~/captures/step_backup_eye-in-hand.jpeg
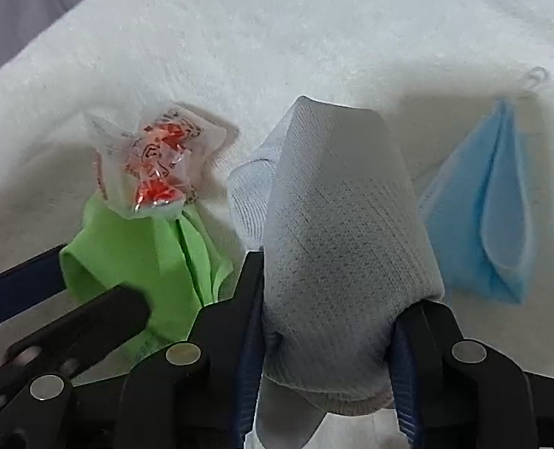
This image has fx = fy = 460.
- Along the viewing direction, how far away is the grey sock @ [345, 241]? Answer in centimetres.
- about 10.2 cm
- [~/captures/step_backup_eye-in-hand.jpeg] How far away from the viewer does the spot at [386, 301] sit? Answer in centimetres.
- about 9.5 cm
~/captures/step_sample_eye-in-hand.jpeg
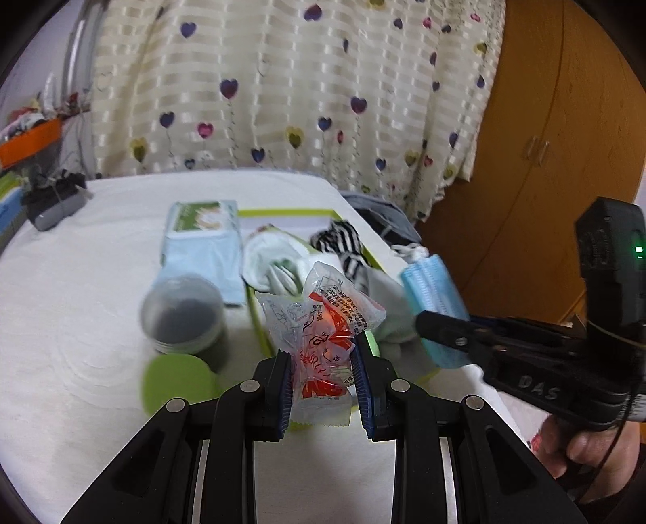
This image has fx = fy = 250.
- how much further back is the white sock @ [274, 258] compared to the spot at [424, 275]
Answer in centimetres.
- about 6.0 cm
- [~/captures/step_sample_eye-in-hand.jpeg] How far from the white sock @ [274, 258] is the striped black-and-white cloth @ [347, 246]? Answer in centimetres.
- about 10.3 cm
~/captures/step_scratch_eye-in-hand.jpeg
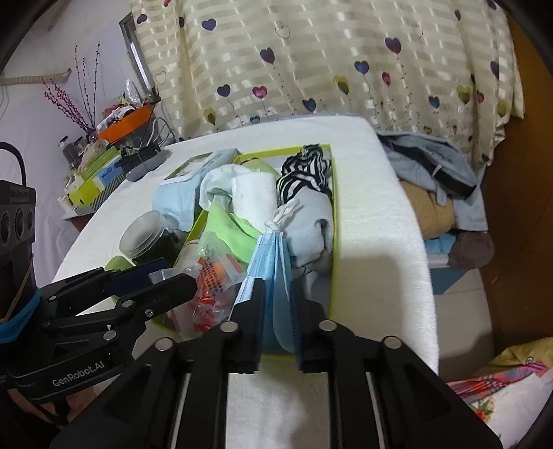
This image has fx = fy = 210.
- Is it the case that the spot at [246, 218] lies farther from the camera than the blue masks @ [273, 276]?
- yes
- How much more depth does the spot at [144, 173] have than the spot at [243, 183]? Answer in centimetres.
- about 31.4 cm
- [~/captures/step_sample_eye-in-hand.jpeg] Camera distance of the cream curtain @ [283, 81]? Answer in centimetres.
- about 54.5 cm
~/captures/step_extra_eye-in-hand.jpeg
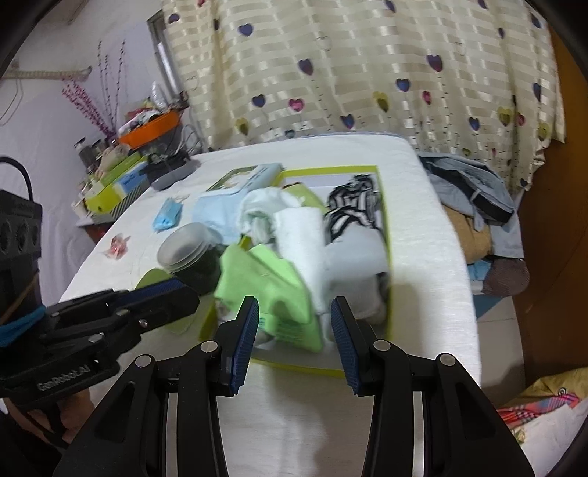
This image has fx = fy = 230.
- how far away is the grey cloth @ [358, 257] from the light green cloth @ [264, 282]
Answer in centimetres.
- about 7.4 cm
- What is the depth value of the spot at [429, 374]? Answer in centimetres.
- about 6.1 cm
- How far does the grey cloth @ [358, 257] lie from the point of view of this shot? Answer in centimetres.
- about 17.1 cm
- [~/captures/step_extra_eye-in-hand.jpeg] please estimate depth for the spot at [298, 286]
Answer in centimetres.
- about 17.2 cm
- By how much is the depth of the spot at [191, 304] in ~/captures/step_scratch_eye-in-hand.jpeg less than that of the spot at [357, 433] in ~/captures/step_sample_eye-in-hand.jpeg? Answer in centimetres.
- 3.4 cm
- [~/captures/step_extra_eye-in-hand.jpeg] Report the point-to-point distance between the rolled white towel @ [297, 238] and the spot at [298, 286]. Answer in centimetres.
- about 5.0 cm
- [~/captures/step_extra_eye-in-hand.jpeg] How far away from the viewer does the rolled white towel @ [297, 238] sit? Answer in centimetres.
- about 20.5 cm
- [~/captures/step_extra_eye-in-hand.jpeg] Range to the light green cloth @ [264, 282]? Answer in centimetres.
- about 16.3 cm
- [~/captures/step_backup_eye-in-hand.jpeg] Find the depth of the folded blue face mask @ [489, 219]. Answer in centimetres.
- about 16.0 cm
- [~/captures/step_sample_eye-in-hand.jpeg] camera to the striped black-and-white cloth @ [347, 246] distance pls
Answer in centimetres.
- about 29.5 cm
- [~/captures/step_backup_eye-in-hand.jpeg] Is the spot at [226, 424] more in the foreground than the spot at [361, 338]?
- yes
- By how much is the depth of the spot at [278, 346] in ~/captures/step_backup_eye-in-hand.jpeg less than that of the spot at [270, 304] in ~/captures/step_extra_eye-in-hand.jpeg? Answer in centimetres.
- 5.7 cm
